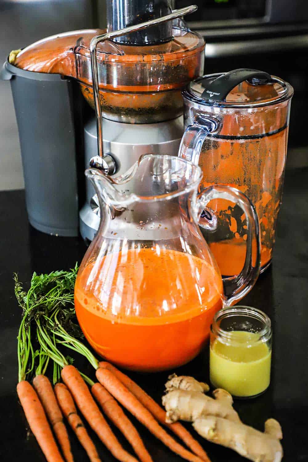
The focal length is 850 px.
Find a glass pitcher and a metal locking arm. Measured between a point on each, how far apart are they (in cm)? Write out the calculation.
Glass pitcher: pixel (156, 265), depth ≈ 88.8 cm
Metal locking arm: pixel (94, 42), depth ≈ 96.5 cm
Difference across the image ≈ 25.9 cm
Depth difference = 96.5 − 88.8 = 7.7 cm
Straight-line distance = √(difference across the image² + depth difference²) = √(25.9² + 7.7²) = 27.0 cm
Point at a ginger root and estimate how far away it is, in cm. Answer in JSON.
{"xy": [197, 405], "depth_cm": 83.1}
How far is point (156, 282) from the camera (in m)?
0.871
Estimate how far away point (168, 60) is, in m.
1.027
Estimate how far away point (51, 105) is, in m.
1.099
